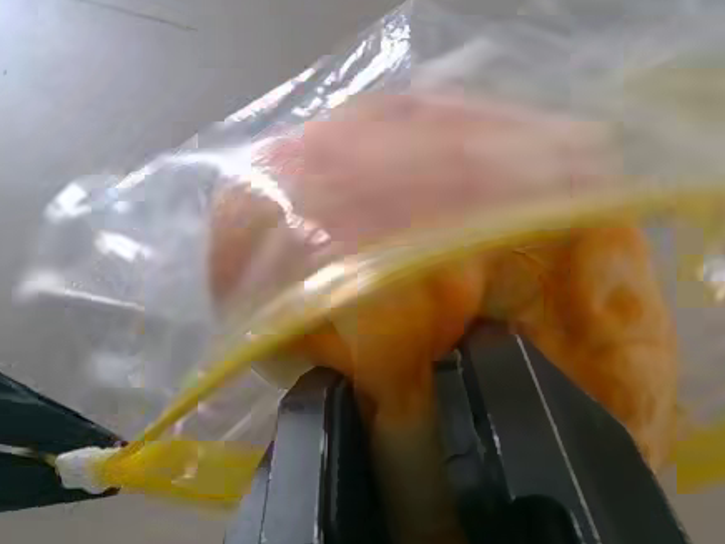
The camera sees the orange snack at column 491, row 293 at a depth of 8.9 centimeters.
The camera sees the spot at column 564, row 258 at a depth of 9.4 centimeters.
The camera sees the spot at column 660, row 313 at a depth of 10.2 centimeters.
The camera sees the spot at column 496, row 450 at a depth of 6.5 centimeters.
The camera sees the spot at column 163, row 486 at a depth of 10.4 centimeters.
